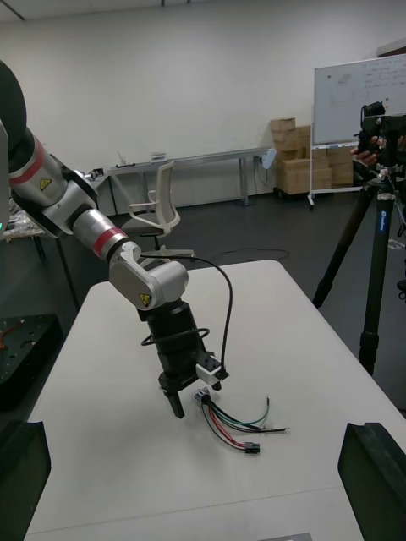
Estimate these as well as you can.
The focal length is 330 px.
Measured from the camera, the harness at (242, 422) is 0.62 m away.
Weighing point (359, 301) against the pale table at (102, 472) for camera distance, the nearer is the pale table at (102, 472).
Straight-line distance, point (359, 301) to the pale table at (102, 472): 2.24 m.
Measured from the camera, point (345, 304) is 2.35 m away.
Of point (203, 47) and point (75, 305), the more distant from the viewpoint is point (203, 47).
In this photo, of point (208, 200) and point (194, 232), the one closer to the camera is point (194, 232).
